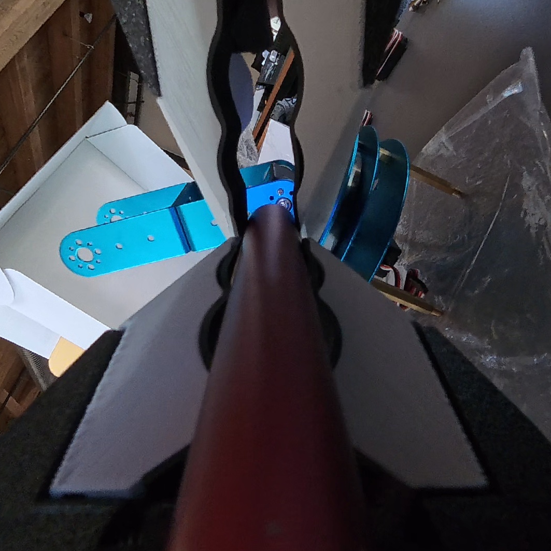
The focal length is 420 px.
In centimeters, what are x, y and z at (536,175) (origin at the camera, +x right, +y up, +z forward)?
(11.4, 4.4, 18.4)

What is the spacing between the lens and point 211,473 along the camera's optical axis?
0.052m

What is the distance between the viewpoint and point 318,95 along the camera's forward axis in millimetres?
132

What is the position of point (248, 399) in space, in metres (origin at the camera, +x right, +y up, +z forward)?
(-0.004, -0.018, 0.062)

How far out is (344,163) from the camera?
0.469 ft

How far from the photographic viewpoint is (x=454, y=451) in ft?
0.221

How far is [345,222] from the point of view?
186 millimetres

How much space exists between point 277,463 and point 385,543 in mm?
18

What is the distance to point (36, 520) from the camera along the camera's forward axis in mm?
58

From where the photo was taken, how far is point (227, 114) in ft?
0.481

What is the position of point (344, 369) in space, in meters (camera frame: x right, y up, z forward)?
(0.014, -0.019, 0.083)

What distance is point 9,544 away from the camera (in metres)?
0.055

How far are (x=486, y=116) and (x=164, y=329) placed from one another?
22.9 cm

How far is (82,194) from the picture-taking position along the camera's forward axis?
630mm
